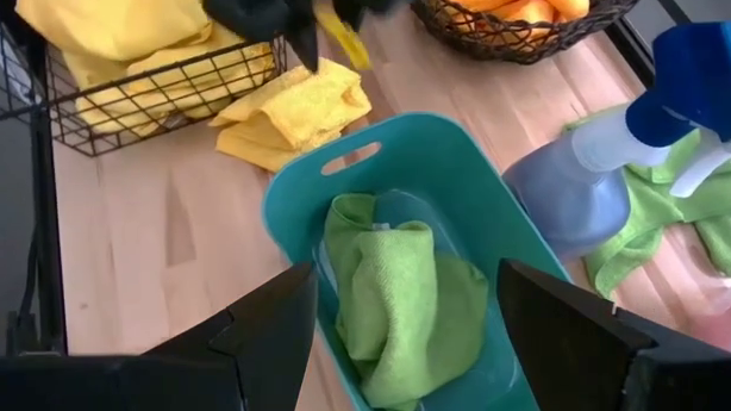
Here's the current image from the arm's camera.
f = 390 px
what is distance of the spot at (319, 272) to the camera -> The spot at (319, 272) sits about 15.8 inches away.
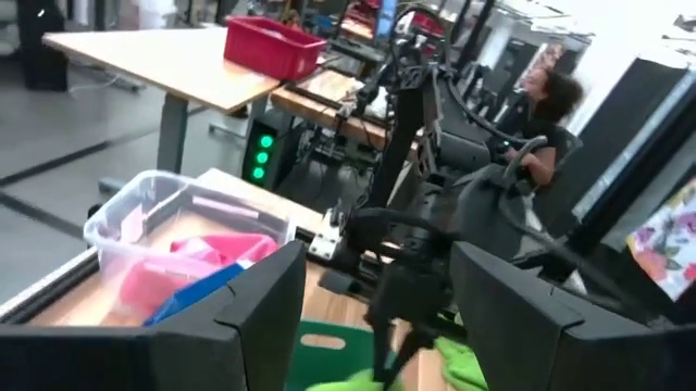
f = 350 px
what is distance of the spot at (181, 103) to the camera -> The spot at (181, 103) sits about 63.7 inches away.
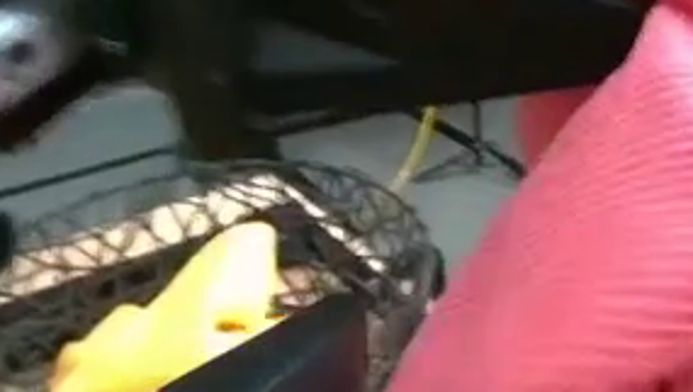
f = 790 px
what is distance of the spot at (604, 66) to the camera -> The spot at (604, 66) sits about 4.6 inches away.
